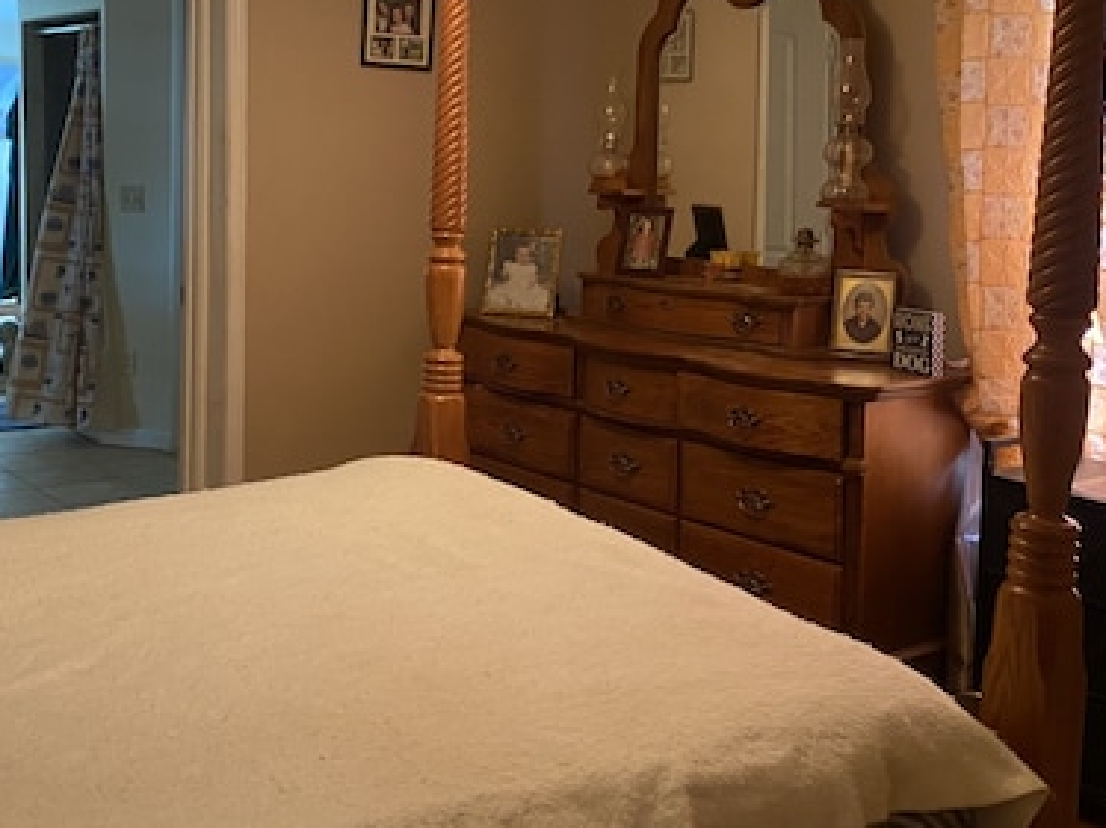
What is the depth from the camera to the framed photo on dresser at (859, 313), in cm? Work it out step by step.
Edges: (863, 269), (863, 356)
True span parallel to the image plane ≈ 22.9 cm
Apparent span = 356 − 269 = 87 px
Focal length ≈ 1420 px
Depth = focal length × true span / apparent span = 1420 × 22.9 / 87 = 373.8 cm
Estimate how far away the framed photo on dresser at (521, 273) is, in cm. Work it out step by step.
Edges: (521, 230), (521, 317)
True span parallel to the image plane ≈ 27.6 cm
Apparent span = 317 − 230 = 87 px
Depth = focal length × true span / apparent span = 1420 × 27.6 / 87 = 450.5 cm
